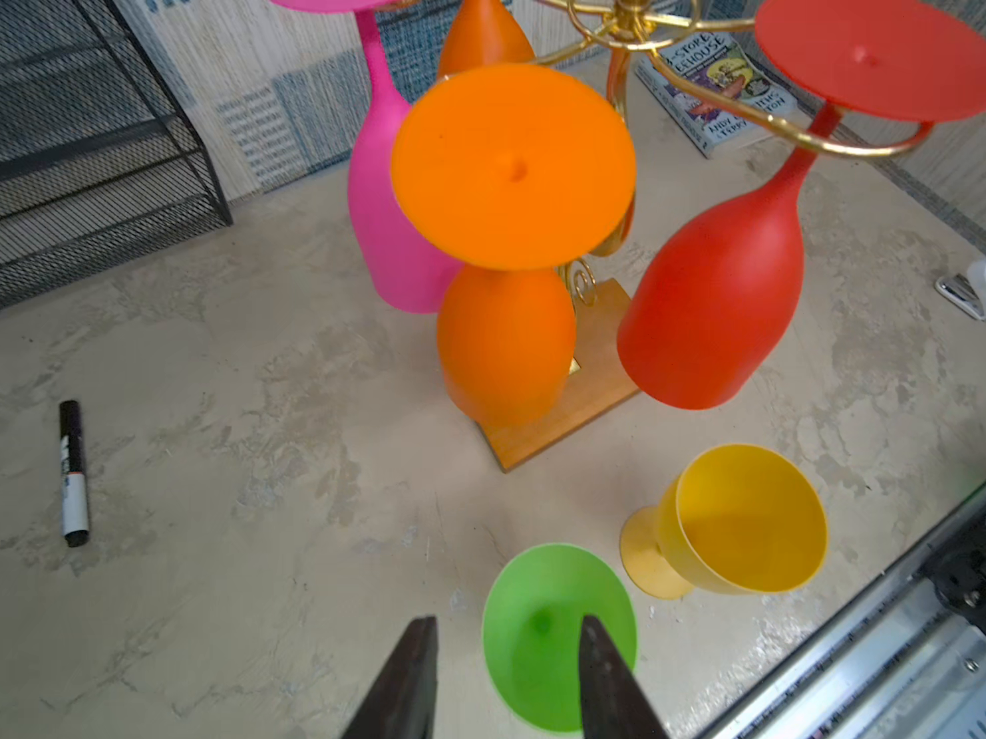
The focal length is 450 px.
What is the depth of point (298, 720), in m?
0.357
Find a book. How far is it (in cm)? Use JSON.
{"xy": [708, 59], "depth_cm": 66.0}
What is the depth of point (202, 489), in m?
0.432
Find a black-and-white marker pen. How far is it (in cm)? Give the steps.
Pixel: (70, 408)
Endpoints: (68, 401), (76, 546)
Span in the image = √((76 - 68)² + (546 - 401)²) = 145 px
Physical span ≈ 14.5 cm
Distance from the camera = focal length × physical span / span in the image = 450 × 14.5 / 145 = 45.0 cm
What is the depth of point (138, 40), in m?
0.450
